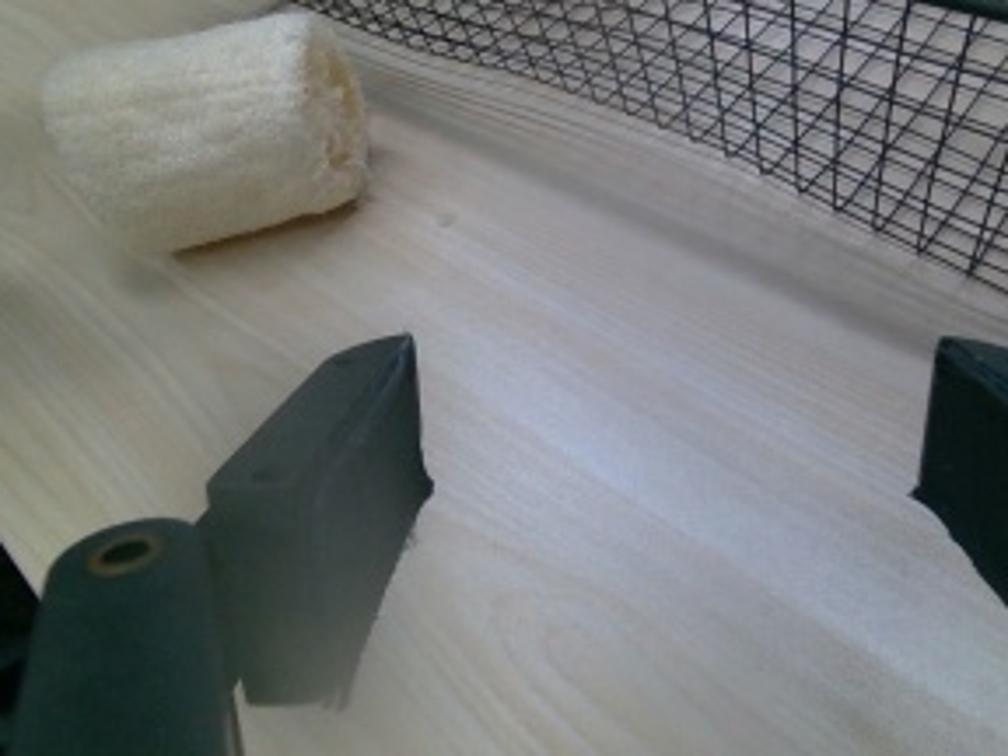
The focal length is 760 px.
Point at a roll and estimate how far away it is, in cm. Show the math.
Location: (204, 124)
Endpoints: (189, 37), (229, 236)
Span in the image = sqrt((229 - 189)^2 + (236 - 37)^2) = 203 px
Real span ≈ 6.0 cm
Depth = focal length * real span / span in the image = 760 * 6.0 / 203 = 22.5 cm
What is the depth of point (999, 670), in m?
0.142
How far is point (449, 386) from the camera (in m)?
0.206
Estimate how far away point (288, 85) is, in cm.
21.6
